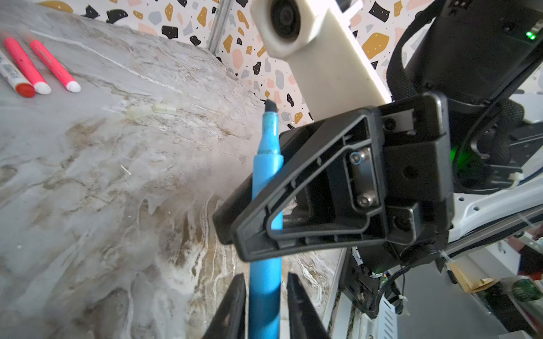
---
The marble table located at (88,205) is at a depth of 0.198 m.
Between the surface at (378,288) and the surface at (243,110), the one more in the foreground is the surface at (378,288).
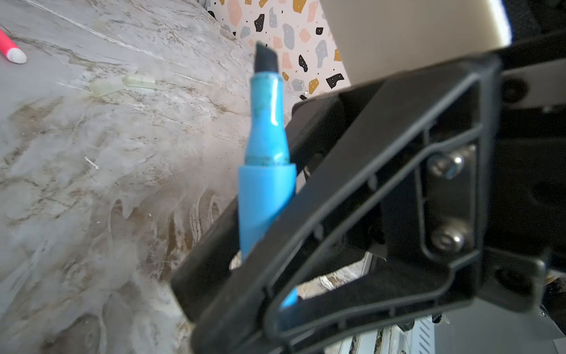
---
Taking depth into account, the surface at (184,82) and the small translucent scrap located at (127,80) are 0.095 m apart.
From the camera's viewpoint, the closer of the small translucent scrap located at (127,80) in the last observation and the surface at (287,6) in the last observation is the small translucent scrap located at (127,80) in the last observation.
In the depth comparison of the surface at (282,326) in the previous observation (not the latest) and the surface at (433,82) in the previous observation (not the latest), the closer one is the surface at (433,82) in the previous observation (not the latest).
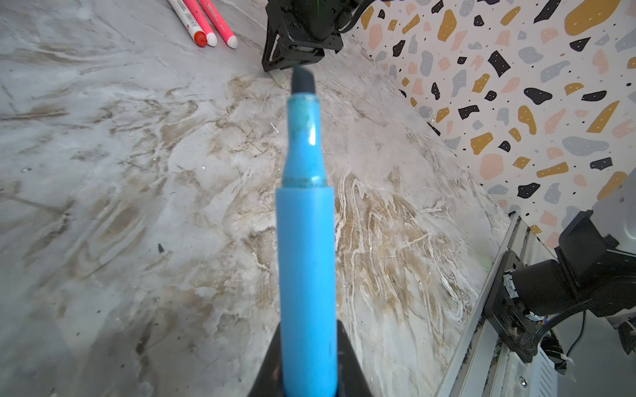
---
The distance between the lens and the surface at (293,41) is 0.246 m.
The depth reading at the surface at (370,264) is 0.240 m.
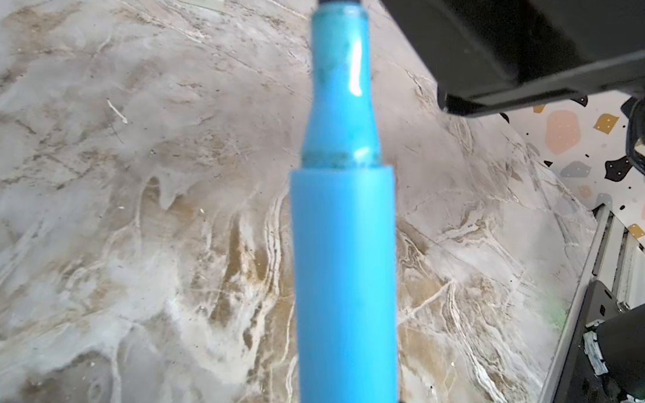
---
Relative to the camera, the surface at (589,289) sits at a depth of 0.395 m.
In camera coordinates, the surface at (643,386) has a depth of 0.289 m.
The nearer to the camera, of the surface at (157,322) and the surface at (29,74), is the surface at (157,322).
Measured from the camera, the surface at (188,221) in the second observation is 0.229 m away.
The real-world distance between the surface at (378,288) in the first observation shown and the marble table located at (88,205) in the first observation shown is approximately 0.444 m.
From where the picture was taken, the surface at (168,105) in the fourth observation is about 0.271 m away.
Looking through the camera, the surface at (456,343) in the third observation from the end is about 0.329 m away.
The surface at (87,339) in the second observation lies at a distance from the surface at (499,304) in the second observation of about 0.224 m.
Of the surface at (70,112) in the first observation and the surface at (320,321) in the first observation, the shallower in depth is the surface at (320,321) in the first observation.
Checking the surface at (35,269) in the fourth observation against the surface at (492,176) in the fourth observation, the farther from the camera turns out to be the surface at (492,176) in the fourth observation.
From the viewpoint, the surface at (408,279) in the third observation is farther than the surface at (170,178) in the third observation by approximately 0.074 m.
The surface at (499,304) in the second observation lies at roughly 0.070 m from the camera.
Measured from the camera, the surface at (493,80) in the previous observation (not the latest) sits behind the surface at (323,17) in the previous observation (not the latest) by 0.297 m.
